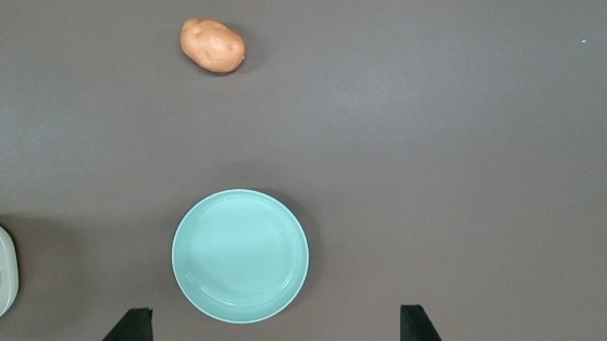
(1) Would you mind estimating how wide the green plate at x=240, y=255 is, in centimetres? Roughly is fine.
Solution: 20 centimetres.
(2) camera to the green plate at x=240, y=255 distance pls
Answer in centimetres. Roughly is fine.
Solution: 63 centimetres.
